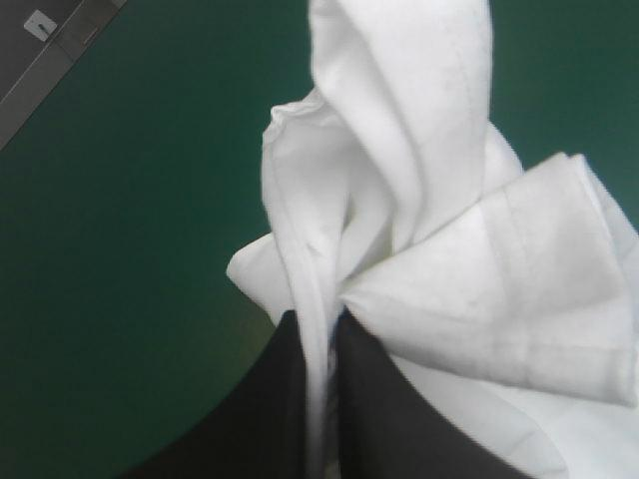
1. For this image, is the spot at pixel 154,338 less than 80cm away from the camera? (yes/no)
yes
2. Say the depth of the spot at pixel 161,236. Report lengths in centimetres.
39.2cm
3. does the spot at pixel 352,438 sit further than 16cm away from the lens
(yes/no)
no
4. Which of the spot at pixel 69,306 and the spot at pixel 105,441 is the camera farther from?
the spot at pixel 69,306
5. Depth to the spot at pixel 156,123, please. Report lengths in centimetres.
44.7cm
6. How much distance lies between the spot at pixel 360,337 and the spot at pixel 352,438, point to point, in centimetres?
2.4cm
